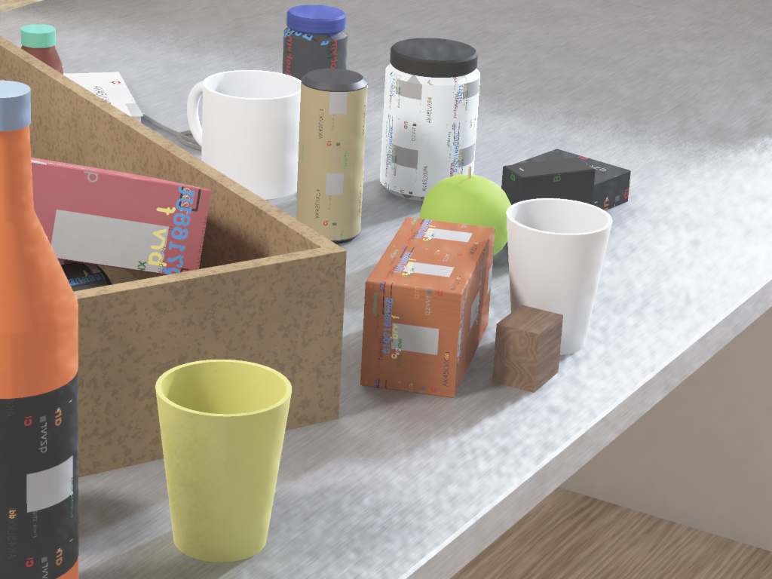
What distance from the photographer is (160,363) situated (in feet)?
4.382

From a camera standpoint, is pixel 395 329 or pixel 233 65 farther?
pixel 233 65

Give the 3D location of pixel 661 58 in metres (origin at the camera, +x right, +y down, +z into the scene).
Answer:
(0.296, -0.248, 2.304)

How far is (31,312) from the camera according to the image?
107.4 centimetres

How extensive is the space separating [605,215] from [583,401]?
14.8 centimetres

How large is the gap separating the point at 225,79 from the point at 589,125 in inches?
15.57

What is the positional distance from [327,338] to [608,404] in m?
0.209

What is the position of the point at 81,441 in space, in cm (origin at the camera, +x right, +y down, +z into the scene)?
(-18.8, 9.4, 132.4)

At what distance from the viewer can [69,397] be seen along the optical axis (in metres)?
1.109

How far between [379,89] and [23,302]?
1.104 meters

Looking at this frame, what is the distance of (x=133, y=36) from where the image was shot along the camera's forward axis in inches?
89.64

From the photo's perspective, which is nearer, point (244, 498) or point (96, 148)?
point (244, 498)

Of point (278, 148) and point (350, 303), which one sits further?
point (278, 148)

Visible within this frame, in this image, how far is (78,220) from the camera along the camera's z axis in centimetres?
137.2

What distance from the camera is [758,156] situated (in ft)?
6.575

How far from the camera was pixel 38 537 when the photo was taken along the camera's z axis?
1119 millimetres

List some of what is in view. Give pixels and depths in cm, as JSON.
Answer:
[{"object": "mug", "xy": [249, 128], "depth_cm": 179.7}, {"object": "cup", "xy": [557, 261], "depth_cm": 151.0}]

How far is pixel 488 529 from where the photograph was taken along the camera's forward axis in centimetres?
133.0
